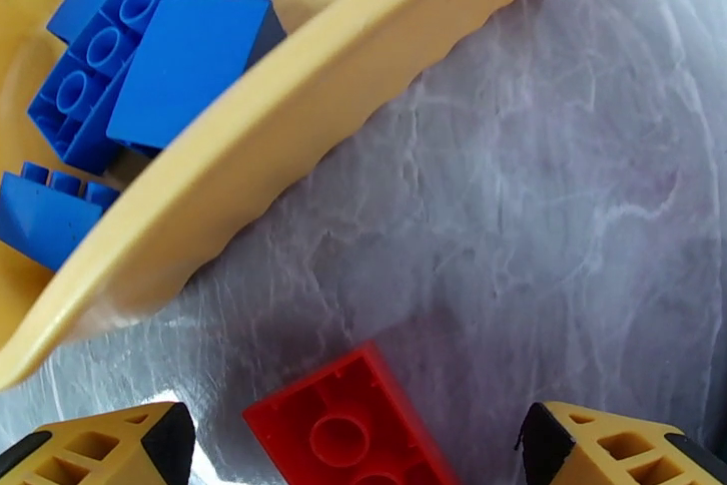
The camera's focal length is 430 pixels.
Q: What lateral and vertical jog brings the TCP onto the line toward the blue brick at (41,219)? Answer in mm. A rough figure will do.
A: left: 81 mm, then up: 46 mm
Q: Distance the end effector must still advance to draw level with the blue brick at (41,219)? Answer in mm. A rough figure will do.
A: 17 mm
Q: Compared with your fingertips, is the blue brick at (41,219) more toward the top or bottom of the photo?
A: top
